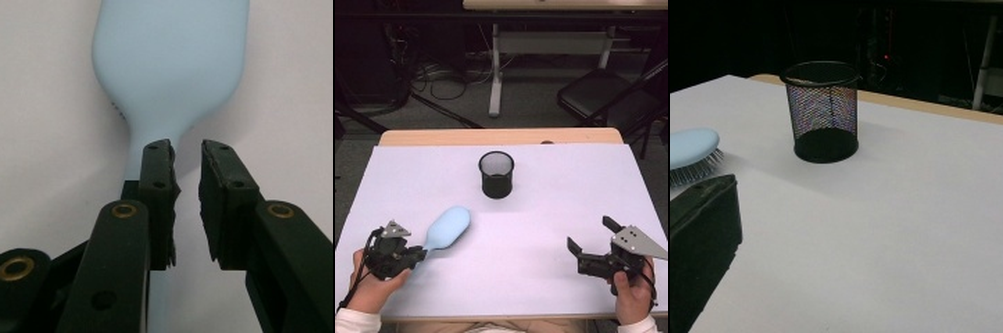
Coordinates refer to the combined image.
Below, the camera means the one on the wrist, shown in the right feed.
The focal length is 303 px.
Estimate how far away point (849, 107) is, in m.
0.338
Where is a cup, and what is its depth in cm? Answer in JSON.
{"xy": [823, 113], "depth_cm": 32.5}
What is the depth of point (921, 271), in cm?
23.0
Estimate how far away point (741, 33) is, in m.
1.518
